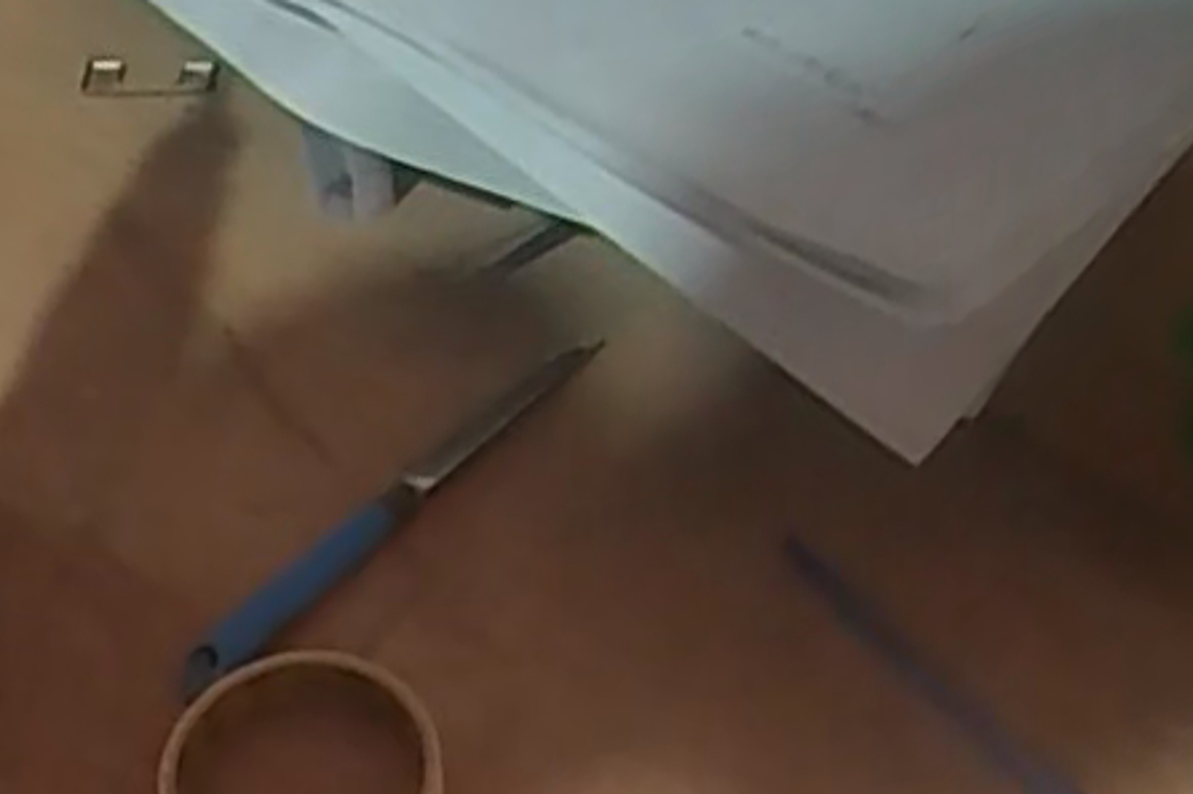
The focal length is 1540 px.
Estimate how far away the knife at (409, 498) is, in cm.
55.7
